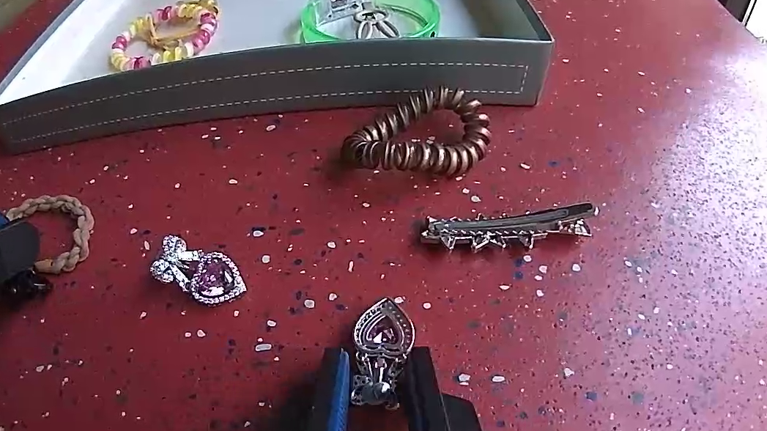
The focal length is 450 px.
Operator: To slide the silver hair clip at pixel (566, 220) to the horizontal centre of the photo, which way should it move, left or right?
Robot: Left.
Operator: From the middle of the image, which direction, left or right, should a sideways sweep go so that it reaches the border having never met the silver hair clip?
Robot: Left.
